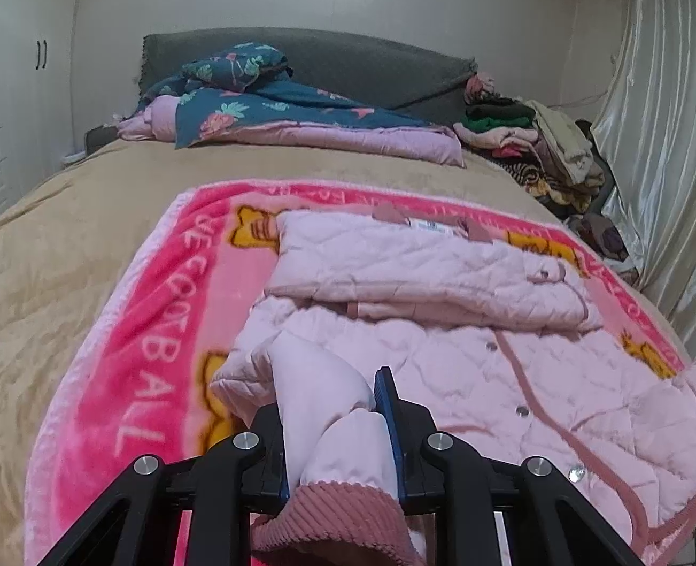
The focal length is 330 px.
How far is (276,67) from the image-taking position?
4.064ft

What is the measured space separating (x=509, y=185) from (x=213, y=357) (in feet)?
4.411

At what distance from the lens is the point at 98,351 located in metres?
0.284

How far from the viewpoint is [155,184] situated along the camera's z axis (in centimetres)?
76.0

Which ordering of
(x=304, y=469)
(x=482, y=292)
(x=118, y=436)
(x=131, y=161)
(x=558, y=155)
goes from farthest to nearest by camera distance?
(x=558, y=155) > (x=131, y=161) > (x=482, y=292) > (x=118, y=436) > (x=304, y=469)

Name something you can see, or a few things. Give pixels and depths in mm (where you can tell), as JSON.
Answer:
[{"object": "bed", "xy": [21, 258]}, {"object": "pink bear blanket", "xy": [139, 366], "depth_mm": 279}]

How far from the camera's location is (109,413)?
22.6cm

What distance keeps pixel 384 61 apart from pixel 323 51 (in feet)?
1.261

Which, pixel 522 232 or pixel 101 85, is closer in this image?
pixel 522 232

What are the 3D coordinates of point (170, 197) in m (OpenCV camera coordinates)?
(-0.426, -0.212, 0.695)

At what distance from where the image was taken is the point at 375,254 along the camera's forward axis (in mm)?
402

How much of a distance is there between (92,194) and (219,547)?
0.990 metres

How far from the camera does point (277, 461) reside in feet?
0.223

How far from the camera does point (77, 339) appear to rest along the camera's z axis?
30.4 cm

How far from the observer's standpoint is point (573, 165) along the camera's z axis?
1482 millimetres

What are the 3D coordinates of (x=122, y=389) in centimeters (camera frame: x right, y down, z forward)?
(-22.1, 10.1, 25.4)

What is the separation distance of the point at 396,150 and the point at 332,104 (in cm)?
38.1

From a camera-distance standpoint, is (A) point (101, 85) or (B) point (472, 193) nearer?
(B) point (472, 193)
